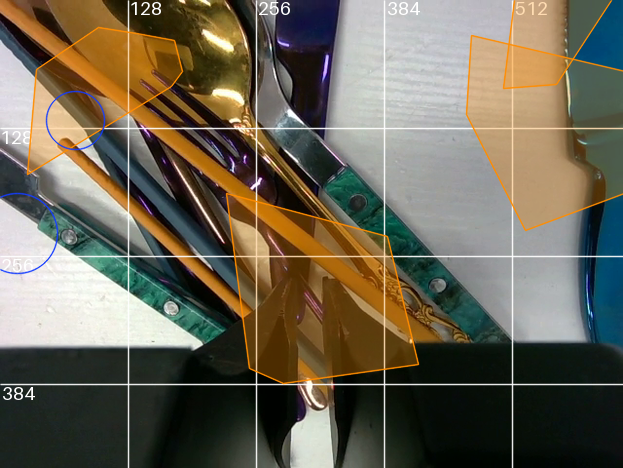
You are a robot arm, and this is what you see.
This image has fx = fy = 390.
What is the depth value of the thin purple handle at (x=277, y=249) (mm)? 146
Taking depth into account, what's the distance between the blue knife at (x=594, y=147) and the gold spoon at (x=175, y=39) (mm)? 142
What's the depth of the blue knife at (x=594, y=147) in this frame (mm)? 129
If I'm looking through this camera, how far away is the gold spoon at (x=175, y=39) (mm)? 118
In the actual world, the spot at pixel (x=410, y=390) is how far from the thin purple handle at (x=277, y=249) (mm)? 115
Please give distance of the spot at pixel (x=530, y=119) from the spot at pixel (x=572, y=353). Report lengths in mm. 121
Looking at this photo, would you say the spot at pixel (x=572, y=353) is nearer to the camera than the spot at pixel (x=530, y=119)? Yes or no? yes
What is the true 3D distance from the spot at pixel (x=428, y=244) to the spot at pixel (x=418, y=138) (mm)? 41
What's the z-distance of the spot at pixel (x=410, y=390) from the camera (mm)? 33
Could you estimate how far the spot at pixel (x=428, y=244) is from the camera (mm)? 148
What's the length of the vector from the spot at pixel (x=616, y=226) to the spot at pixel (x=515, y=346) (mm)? 143
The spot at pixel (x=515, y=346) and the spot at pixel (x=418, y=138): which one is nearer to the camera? spot at pixel (x=515, y=346)
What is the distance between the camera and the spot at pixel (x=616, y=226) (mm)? 139
